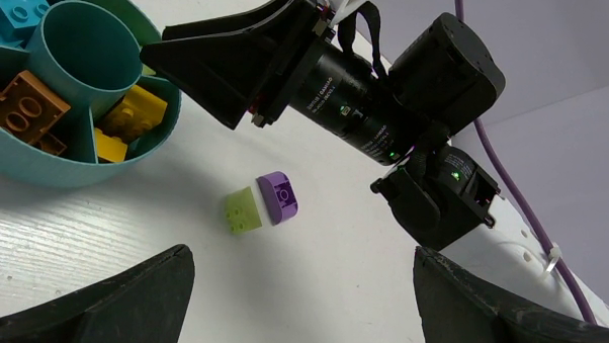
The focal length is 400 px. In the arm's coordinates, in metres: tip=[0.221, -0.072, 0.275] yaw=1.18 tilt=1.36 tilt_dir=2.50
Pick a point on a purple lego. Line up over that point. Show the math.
Purple lego: pixel (279, 198)
Going straight down, the gripper lands at: (59, 308)
Offset right in the picture ≈ 0.206 m
Offset up in the picture ≈ 0.151 m
Picture right, in the arm's axes = (cos(yaw), sin(yaw)) = (cos(1.18), sin(1.18)) = (0.381, 0.925)
Picture up, in the arm's axes = (-sin(yaw), cos(yaw)) = (-0.925, 0.381)
Move = offset right × picture right + offset up × picture up = 0.206 × (0.381, 0.925) + 0.151 × (-0.925, 0.381) = (-0.061, 0.248) m
New position = tip + move = (0.221, -0.072) + (-0.061, 0.248) = (0.160, 0.176) m
Length of the move = √((-0.061)² + 0.248²) = 0.255 m
Lined up already (within 0.02 m)? 0.255 ≥ 0.02, so no
